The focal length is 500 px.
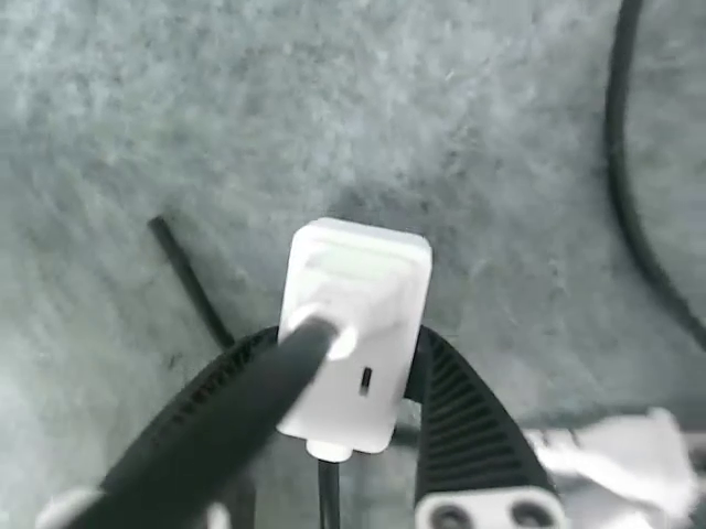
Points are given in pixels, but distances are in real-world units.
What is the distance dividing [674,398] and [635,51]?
89 millimetres

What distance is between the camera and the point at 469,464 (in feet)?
0.277

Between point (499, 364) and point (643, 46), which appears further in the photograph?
point (499, 364)

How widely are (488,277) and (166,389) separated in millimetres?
98

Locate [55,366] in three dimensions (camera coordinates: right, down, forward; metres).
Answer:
(-0.092, 0.030, 0.149)

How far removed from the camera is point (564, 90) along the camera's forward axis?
0.117 m

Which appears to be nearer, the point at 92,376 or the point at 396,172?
the point at 396,172

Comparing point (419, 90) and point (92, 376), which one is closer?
point (419, 90)

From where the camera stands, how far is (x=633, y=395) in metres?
0.134

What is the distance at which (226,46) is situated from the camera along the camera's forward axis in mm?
122

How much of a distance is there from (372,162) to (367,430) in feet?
0.211

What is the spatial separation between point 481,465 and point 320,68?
0.310 feet

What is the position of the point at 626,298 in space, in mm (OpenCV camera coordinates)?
(67, 8, 128)

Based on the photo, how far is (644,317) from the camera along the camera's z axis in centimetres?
12.9

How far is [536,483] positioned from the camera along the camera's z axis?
0.080m

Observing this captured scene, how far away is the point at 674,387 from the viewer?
0.133 meters

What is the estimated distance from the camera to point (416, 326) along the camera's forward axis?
10.8cm
